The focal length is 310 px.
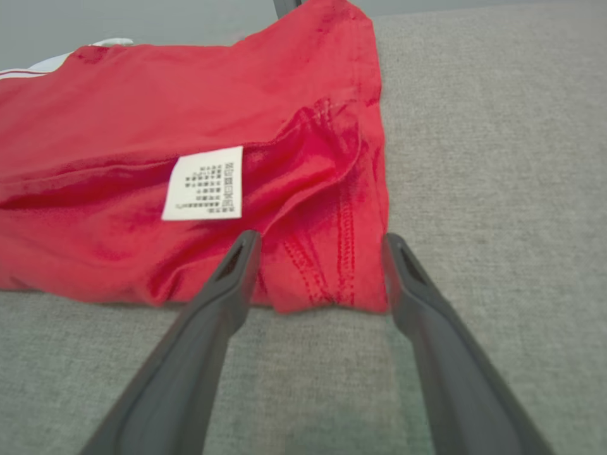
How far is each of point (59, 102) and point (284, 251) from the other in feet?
0.765

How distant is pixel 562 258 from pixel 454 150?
63 mm

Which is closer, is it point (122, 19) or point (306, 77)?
point (306, 77)

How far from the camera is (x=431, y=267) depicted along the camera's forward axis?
0.110 meters

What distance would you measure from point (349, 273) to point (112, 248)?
0.104 m

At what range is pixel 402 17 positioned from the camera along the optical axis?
256mm

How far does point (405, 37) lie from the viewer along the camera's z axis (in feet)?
0.718

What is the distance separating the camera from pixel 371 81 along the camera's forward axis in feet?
0.567

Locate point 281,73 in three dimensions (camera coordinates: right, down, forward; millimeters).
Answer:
(-14, -100, 200)

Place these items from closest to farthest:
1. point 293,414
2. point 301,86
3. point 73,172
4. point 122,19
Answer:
1. point 293,414
2. point 73,172
3. point 301,86
4. point 122,19

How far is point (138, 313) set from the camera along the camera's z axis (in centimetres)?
12.6

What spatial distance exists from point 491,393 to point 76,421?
12.8cm

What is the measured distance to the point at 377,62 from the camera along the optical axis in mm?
184

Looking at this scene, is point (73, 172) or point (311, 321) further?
point (73, 172)

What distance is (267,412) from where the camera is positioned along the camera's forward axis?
97 millimetres

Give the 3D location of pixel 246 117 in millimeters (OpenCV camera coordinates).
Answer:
(-32, -62, 175)

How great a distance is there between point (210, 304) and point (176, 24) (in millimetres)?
656

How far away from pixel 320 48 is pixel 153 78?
117 millimetres

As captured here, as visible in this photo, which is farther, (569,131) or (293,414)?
(569,131)

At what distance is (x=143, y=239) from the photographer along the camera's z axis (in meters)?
0.138

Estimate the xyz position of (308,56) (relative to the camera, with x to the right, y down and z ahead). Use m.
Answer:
(0.003, -0.112, 0.201)

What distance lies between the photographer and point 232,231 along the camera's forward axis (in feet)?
0.421

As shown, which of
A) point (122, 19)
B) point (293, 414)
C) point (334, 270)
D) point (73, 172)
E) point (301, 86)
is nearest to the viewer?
point (293, 414)
